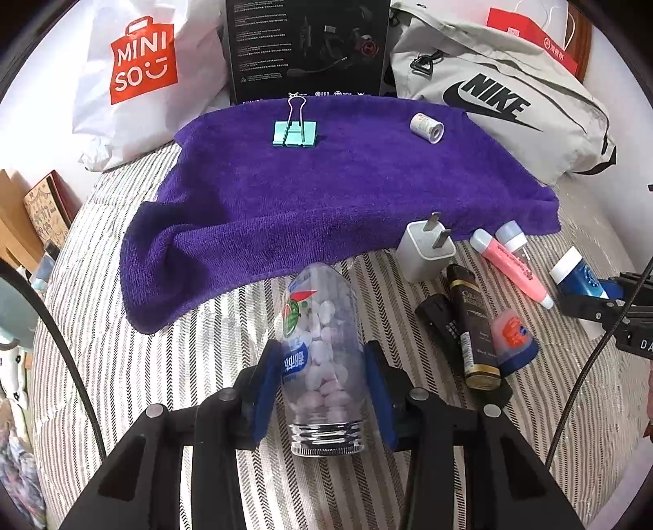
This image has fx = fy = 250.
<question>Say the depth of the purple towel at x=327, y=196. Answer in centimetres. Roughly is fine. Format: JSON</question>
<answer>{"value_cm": 18}</answer>
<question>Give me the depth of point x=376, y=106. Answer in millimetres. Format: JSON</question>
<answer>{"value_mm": 243}</answer>
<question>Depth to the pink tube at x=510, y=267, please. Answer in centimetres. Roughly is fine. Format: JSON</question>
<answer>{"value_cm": 15}</answer>
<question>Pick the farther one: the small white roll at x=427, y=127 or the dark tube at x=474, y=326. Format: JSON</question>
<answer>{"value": "small white roll"}</answer>
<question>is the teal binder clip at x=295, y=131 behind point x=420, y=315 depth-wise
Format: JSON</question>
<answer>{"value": true}</answer>
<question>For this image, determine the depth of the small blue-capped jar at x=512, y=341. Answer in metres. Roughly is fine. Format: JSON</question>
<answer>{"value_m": 0.11}</answer>
